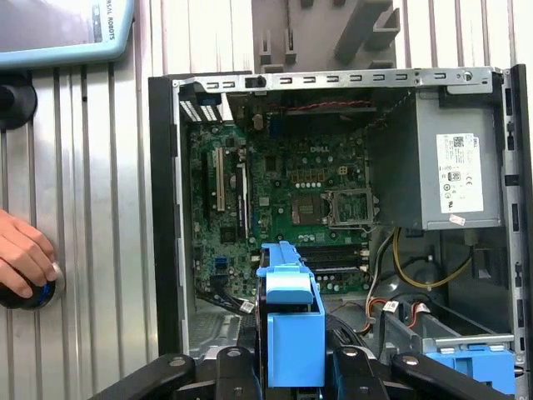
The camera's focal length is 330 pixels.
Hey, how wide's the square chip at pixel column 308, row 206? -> Around 4.4 centimeters, I'd say.
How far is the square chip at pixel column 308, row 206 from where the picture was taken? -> The depth is 46.1 centimeters.
